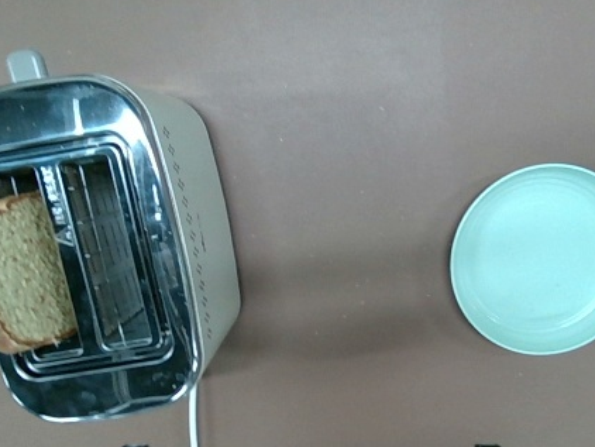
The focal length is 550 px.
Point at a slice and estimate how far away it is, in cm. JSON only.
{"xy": [3, 250], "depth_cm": 35.8}
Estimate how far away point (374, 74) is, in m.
0.542
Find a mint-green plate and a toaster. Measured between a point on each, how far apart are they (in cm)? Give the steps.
Mint-green plate: pixel (549, 243), depth ≈ 57.0 cm
Toaster: pixel (116, 155), depth ≈ 37.1 cm
Difference across the image ≈ 37.2 cm
Depth difference = 57.0 - 37.1 = 19.9 cm
Total distance = √(difference across the image² + depth difference²) = √(37.2² + 19.9²) = 42.2 cm
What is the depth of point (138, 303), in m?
0.417
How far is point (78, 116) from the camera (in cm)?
36.5
